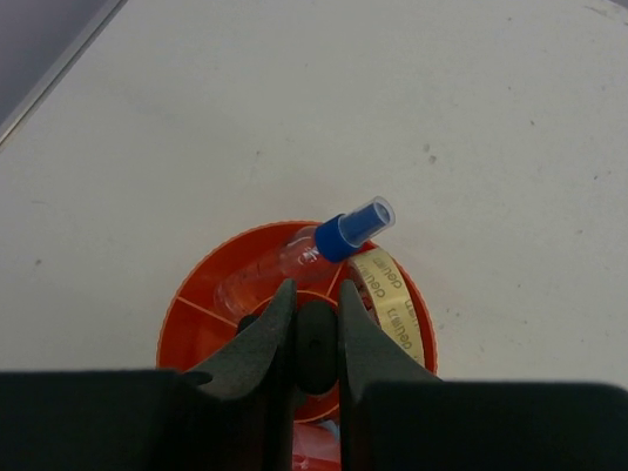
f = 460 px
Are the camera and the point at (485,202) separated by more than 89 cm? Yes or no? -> no
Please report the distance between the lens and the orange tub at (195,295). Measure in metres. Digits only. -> 0.259
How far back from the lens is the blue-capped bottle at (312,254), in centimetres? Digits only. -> 24.3
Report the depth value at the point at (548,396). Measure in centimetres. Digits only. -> 3.2
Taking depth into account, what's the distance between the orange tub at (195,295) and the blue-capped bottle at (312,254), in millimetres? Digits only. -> 71
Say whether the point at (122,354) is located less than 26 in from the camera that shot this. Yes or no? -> yes
